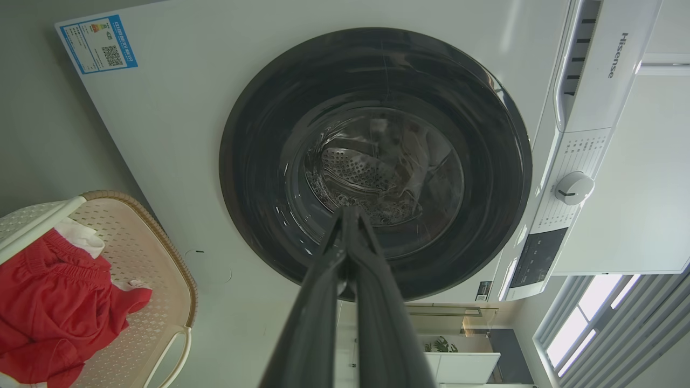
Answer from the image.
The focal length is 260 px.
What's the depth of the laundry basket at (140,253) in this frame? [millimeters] 422mm
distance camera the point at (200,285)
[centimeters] 64.0cm
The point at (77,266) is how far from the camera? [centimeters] 35.9cm
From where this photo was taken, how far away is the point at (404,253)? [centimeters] 52.4cm
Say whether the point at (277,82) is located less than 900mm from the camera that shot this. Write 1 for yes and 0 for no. 1
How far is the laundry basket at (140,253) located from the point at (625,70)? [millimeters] 791mm
